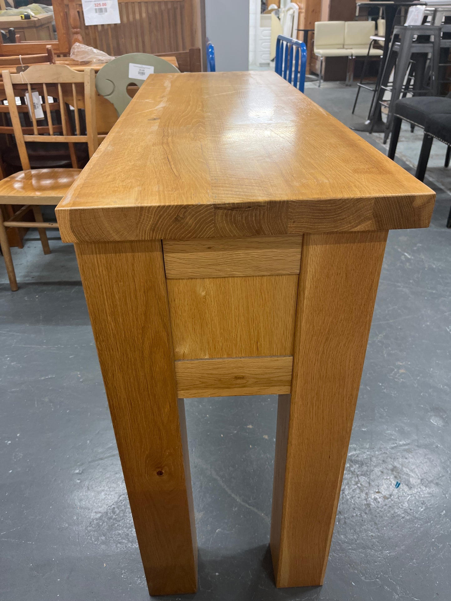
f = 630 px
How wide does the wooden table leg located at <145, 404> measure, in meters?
Approx. 0.10 metres.
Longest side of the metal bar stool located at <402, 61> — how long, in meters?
Approx. 0.77 metres.
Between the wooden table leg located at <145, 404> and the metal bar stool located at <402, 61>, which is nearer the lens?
The wooden table leg.
